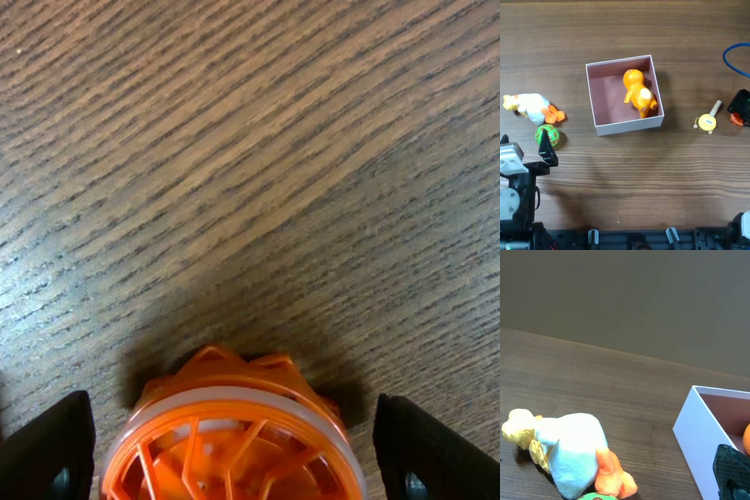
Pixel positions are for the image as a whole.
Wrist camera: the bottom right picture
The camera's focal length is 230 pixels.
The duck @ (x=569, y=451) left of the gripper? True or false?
True.
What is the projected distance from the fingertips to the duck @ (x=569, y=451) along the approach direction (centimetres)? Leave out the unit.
10.6
